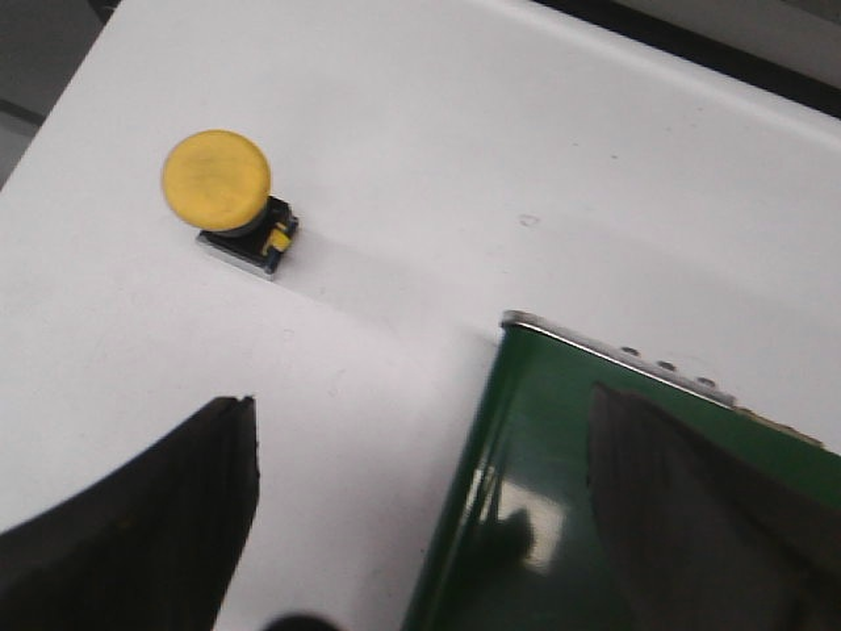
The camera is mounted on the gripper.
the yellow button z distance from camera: 23.1 centimetres
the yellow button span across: 3.7 centimetres
